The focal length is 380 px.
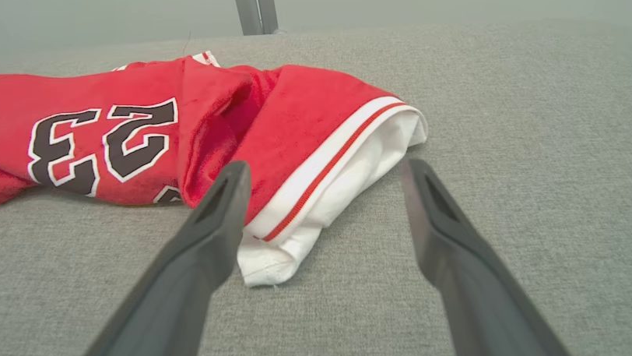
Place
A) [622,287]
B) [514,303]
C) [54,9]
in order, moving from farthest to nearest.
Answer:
[54,9], [622,287], [514,303]

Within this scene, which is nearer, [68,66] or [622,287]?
[622,287]

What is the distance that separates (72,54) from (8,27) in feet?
1.475

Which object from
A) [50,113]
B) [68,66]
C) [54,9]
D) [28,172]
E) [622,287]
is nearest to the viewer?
[622,287]

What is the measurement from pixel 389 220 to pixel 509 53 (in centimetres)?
22.7

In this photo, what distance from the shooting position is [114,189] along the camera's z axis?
221 mm

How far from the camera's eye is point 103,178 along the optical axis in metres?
0.221

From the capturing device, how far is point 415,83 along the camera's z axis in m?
0.303

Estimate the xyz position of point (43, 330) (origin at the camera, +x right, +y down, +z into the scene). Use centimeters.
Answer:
(-12.9, 7.2, 18.3)

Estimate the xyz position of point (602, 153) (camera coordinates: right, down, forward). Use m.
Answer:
(0.181, -0.016, 0.240)

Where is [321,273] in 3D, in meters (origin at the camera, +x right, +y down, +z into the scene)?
(0.003, 0.047, 0.196)

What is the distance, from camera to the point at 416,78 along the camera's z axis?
309mm

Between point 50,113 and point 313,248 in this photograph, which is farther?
point 50,113

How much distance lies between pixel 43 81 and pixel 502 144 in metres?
0.360

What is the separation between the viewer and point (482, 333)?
0.067 meters

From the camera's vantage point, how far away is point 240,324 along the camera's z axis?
182 millimetres

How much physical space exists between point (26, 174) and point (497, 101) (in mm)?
320

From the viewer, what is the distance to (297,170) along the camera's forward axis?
0.192m

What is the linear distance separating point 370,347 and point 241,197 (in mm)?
107

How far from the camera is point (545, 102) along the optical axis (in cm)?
27.9

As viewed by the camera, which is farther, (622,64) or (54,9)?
(54,9)

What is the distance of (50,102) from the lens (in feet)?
0.921

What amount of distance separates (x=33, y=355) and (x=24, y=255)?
0.060 metres
